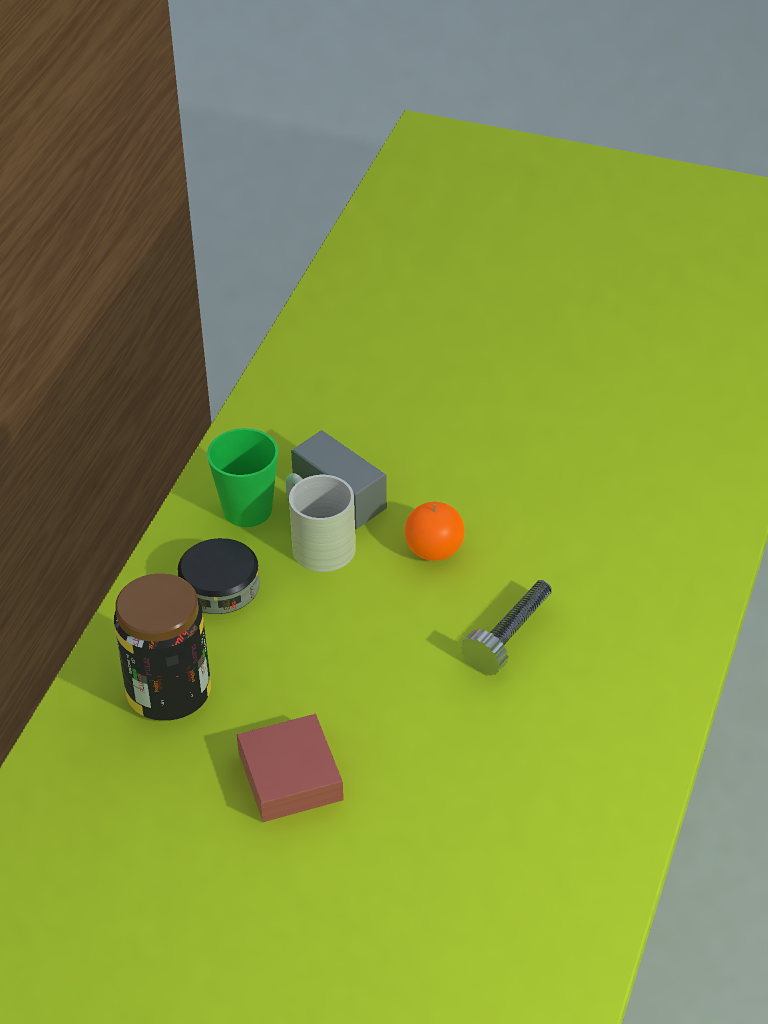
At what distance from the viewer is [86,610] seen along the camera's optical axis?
9.785 feet

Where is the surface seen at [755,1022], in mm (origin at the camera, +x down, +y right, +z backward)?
(688, 500, -2644)

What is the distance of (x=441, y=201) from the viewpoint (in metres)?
2.576

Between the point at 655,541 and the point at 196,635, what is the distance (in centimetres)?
53.6

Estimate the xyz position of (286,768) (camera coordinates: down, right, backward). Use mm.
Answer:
(245, -93, -1879)

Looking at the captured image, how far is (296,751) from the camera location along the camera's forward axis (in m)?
1.893

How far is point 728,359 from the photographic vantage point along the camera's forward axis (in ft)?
7.687

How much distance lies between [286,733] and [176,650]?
0.442ft

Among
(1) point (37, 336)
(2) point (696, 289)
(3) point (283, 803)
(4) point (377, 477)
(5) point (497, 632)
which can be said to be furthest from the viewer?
(1) point (37, 336)

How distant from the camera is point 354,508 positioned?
6.977 feet

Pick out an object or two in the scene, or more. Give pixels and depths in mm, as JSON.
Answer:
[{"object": "block", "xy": [346, 468], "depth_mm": 2139}, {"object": "jar", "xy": [162, 646], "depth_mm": 1879}]

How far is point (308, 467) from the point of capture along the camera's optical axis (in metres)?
2.154

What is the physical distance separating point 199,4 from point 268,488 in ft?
8.816

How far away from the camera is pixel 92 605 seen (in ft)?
9.846

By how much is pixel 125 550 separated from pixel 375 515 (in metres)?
1.001

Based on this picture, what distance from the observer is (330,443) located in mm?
2168

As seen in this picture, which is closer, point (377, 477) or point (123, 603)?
point (123, 603)

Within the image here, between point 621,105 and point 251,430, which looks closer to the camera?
point 251,430
